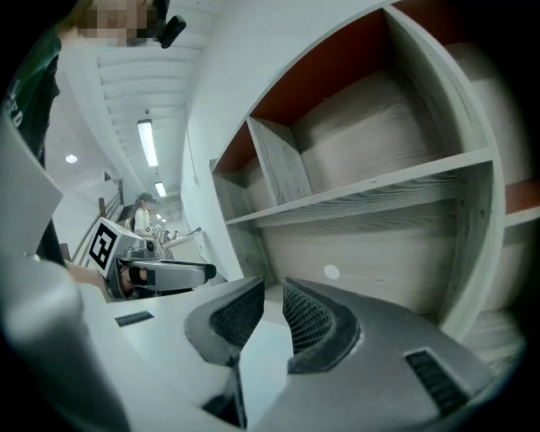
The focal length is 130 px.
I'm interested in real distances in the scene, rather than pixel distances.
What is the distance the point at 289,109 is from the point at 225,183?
0.366 meters

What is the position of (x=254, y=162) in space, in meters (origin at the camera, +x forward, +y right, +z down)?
(0.464, -0.061, -0.203)

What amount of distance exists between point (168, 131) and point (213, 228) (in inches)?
83.64

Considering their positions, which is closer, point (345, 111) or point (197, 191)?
point (345, 111)

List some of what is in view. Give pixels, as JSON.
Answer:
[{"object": "sheet", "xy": [257, 355]}]

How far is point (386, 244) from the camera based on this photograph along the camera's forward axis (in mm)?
213

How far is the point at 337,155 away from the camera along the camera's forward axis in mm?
248

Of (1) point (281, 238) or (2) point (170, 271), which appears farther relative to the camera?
(1) point (281, 238)

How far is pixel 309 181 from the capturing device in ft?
1.051

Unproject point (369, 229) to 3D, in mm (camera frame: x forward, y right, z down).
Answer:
(236, 214, 29)

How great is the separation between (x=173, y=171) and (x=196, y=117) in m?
2.915

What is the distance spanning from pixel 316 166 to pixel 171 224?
17.809ft

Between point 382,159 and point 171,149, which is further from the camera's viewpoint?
point 171,149

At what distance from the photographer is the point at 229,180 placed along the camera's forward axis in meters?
0.514

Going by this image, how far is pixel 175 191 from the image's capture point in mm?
4023

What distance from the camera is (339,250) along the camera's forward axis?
303 millimetres

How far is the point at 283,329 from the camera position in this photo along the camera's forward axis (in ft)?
0.821

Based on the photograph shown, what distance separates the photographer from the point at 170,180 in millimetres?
3381
